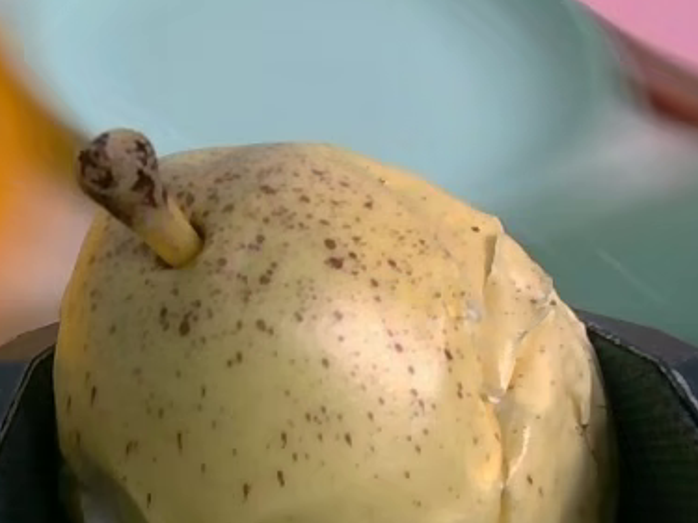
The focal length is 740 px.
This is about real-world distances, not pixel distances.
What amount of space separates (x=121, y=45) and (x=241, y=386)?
0.195 meters

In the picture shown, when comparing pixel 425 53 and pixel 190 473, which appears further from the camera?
pixel 425 53

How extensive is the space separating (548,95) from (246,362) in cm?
21.2

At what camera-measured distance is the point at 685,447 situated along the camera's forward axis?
0.234ft

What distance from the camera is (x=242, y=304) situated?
0.210 ft

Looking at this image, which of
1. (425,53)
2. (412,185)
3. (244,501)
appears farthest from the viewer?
(425,53)

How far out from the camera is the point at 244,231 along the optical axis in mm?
68

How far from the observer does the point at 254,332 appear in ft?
0.207

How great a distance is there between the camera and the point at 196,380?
6.2cm

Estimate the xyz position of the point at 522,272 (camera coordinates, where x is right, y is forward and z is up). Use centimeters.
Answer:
(1.8, 8.1, -0.1)

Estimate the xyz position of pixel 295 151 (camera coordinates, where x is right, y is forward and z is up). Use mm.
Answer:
(-6, 78, 12)

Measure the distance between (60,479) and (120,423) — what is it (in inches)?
0.57

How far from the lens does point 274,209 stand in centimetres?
7.0

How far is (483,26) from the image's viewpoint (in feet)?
0.922

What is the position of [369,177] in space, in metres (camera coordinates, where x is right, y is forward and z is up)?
(0.002, 0.077, 0.009)

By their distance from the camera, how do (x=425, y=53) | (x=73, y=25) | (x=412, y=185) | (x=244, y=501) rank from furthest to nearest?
(x=425, y=53) > (x=73, y=25) > (x=412, y=185) > (x=244, y=501)

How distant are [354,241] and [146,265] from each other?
0.020 metres

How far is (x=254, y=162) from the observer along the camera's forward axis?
0.076m

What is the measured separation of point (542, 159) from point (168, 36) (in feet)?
0.410

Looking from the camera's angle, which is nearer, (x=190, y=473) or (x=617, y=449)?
(x=190, y=473)

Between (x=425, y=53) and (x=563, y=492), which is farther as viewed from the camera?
(x=425, y=53)

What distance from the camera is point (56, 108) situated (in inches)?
7.51
